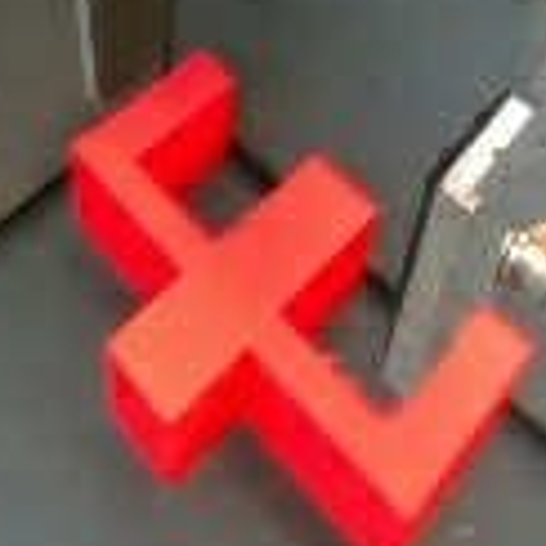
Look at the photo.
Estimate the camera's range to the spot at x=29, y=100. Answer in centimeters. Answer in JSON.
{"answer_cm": 27.3}

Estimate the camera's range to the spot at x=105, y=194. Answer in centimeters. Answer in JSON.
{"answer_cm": 25.3}

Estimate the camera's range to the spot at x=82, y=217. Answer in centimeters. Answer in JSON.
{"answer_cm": 27.4}

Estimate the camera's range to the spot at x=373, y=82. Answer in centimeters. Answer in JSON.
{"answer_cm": 27.7}

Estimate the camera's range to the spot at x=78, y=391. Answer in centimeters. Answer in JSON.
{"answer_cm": 23.9}

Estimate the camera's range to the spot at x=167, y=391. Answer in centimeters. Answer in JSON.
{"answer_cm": 20.9}

